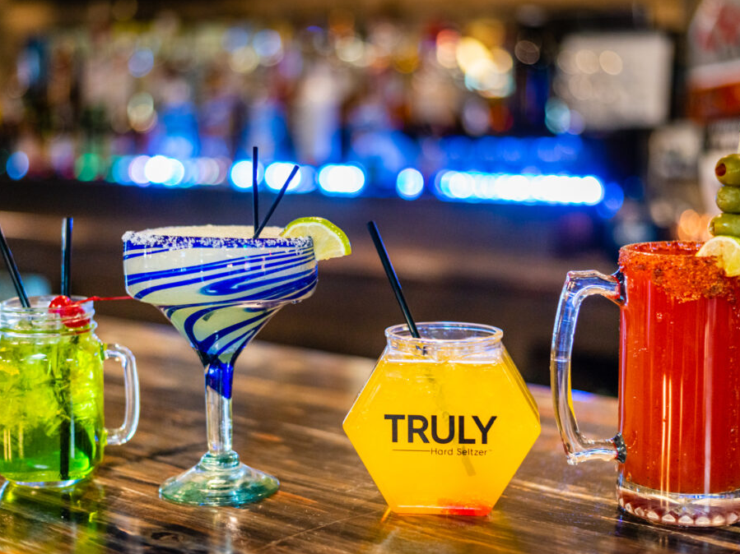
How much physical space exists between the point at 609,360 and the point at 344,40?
186cm

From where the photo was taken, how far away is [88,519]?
79cm

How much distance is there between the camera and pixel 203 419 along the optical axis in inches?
44.8

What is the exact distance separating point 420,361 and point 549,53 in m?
2.91

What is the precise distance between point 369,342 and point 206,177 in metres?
1.24

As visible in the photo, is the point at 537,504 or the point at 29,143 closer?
the point at 537,504

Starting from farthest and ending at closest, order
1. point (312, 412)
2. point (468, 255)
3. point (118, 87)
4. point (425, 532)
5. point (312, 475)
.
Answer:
point (118, 87) > point (468, 255) > point (312, 412) > point (312, 475) > point (425, 532)

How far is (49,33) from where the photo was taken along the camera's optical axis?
16.4ft

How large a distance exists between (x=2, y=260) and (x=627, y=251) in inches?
162

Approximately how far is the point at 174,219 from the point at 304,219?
3.23 metres

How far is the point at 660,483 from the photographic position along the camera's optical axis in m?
0.77

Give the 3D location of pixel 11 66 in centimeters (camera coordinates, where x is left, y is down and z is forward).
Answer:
(210, -124, 540)

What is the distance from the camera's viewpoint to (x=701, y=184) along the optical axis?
3.47 m

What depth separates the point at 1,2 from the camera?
5.31 m

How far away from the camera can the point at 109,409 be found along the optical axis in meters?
1.18

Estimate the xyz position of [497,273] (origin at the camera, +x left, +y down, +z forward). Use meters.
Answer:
(-0.45, -0.01, 3.21)

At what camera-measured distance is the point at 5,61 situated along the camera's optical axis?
5.41 meters

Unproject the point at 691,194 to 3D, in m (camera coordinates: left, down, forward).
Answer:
(-1.24, -0.32, 3.54)

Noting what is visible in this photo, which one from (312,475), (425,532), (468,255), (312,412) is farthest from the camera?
(468,255)

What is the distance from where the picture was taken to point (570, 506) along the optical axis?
818 millimetres

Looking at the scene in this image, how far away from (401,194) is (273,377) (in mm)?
2158

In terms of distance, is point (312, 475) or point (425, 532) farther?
point (312, 475)

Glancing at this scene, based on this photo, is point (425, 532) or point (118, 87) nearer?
point (425, 532)
